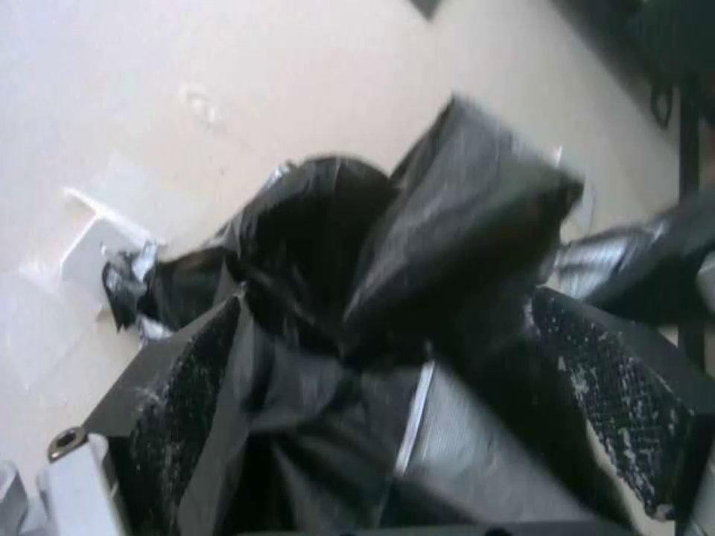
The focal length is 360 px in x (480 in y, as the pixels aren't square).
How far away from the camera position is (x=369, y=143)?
38.2cm

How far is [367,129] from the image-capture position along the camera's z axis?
38.4 cm

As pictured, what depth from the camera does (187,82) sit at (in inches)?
12.00

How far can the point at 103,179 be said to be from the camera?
0.269m

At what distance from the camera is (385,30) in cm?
41.6

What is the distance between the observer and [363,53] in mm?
396

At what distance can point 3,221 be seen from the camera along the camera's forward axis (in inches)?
9.47

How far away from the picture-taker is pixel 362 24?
40.3 centimetres
